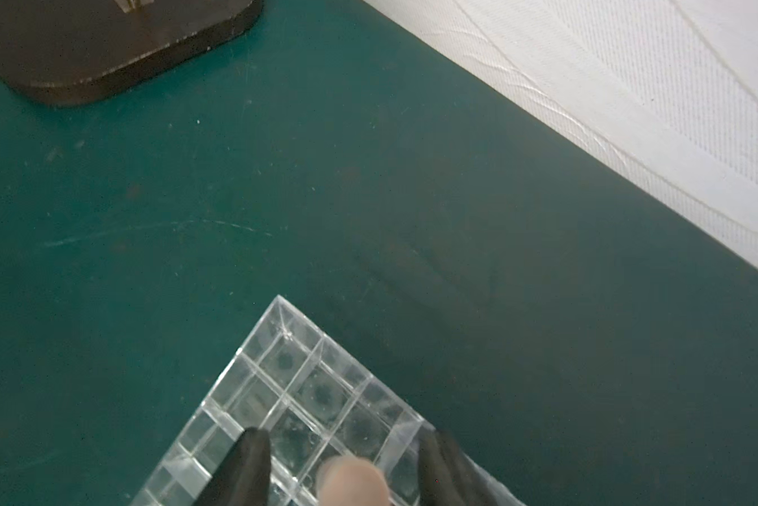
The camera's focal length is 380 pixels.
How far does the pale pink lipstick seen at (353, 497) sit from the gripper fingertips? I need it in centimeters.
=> 1.4 centimeters.
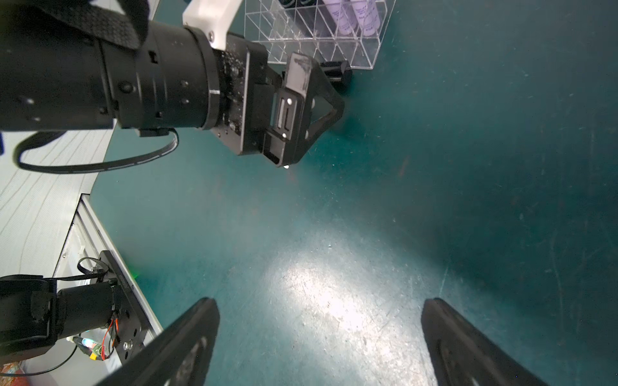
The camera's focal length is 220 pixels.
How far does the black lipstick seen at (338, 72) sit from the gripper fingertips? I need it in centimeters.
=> 19.2 centimeters.
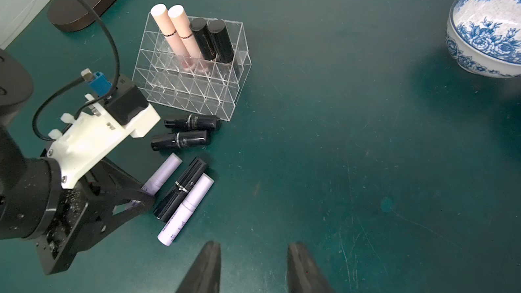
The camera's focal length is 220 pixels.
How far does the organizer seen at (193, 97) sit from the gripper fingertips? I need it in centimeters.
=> 27.3 centimeters.
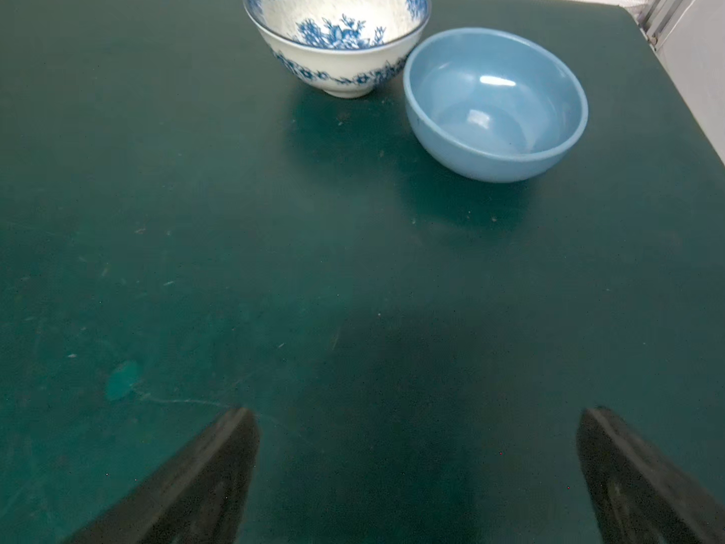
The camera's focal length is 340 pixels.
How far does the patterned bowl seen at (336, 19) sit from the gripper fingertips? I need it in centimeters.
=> 27.6 centimeters.
